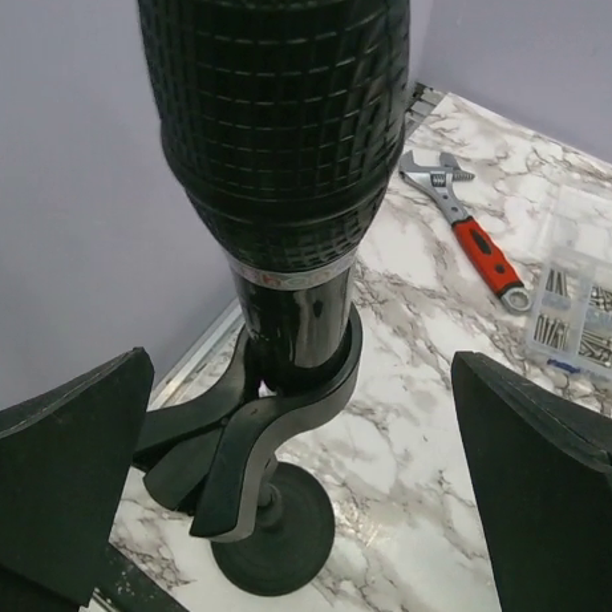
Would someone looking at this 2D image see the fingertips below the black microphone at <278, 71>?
Yes.
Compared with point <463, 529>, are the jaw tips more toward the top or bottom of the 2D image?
Top.
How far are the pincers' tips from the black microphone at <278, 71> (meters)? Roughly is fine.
0.09 meters.
